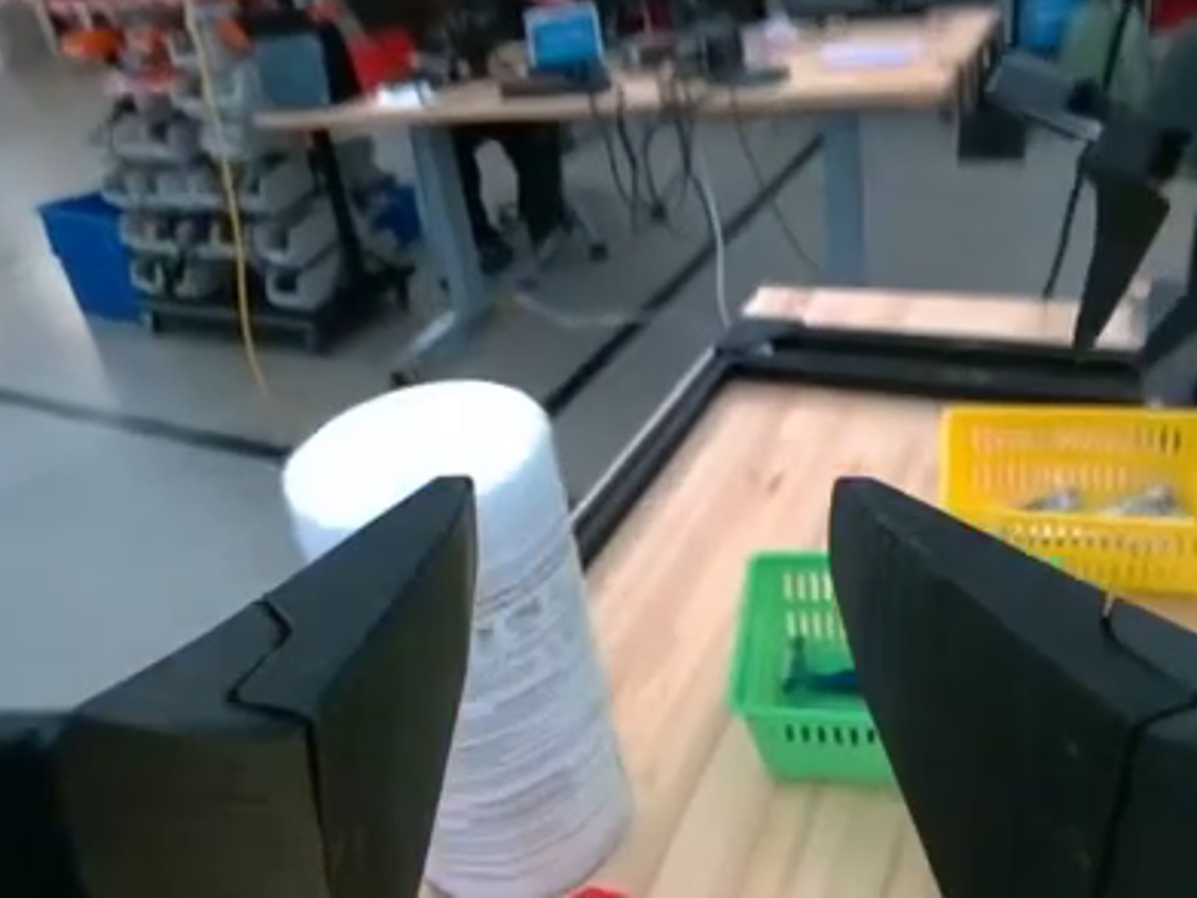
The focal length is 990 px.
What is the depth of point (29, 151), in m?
5.187
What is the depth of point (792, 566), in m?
0.524
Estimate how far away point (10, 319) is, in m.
3.898
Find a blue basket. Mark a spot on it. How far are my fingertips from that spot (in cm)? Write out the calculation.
Where the fingertips would meet: at (661, 530), depth ≈ 11.0 cm
Blue basket: at (83, 224), depth ≈ 358.2 cm
Forward = object depth − fingertip depth = 358.2 − 11.0 = 347.2 cm
Right of the fingertips ≈ -177.9 cm
Down from the fingertips ≈ -50.5 cm
Distance = √(forward² + right² + down²) = √(347.2² + (-177.9)² + (-50.5)²) = 393.4 cm
